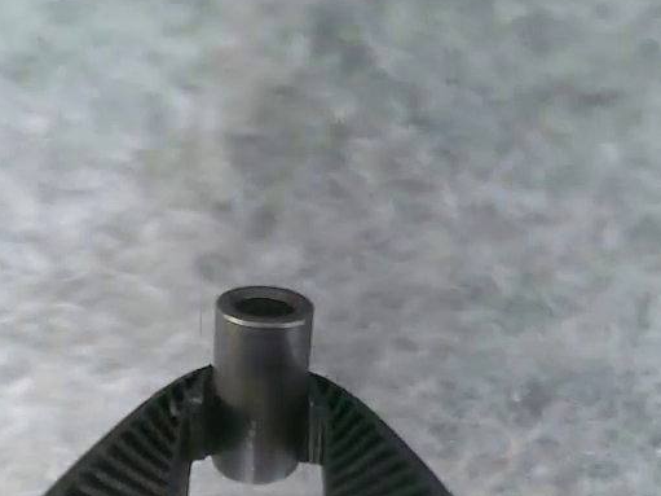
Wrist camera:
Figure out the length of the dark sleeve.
around 1.6 inches
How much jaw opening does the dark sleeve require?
around 0.7 inches
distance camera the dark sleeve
around 4.2 inches
